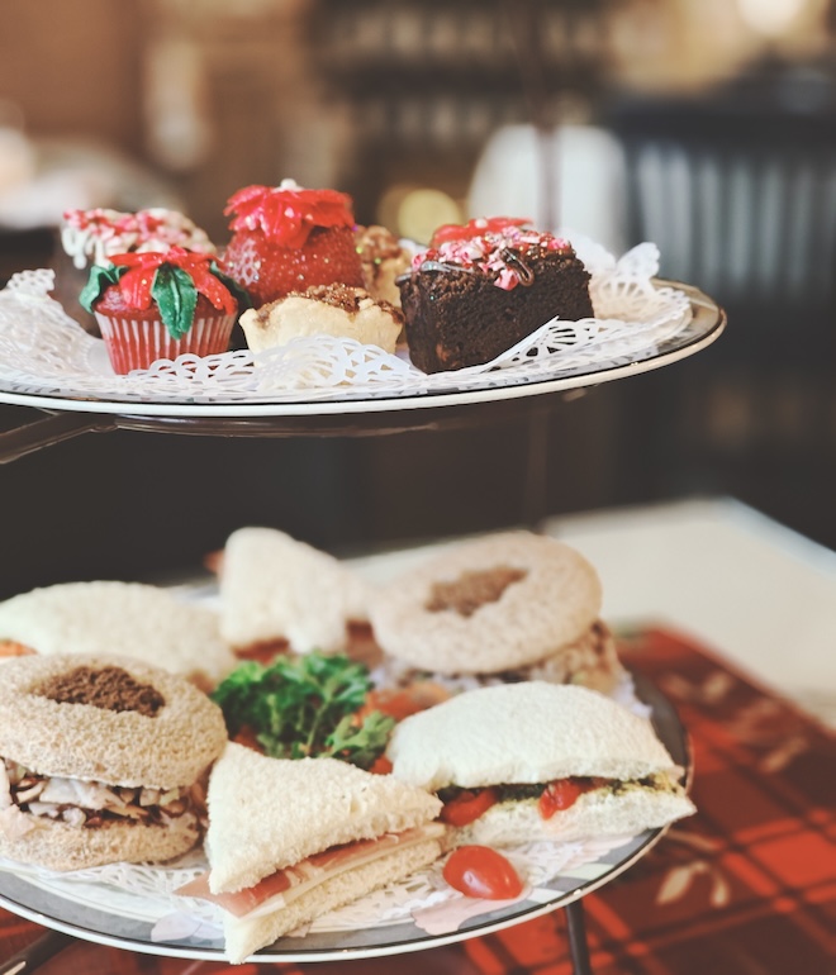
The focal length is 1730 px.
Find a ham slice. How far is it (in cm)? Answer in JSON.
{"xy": [307, 873], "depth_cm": 42.0}
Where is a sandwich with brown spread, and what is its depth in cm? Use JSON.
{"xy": [498, 617], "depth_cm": 51.8}
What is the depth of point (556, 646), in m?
0.512
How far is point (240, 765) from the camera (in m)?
0.447
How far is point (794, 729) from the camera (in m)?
0.570
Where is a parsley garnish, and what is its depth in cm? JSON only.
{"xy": [305, 708], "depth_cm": 49.8}
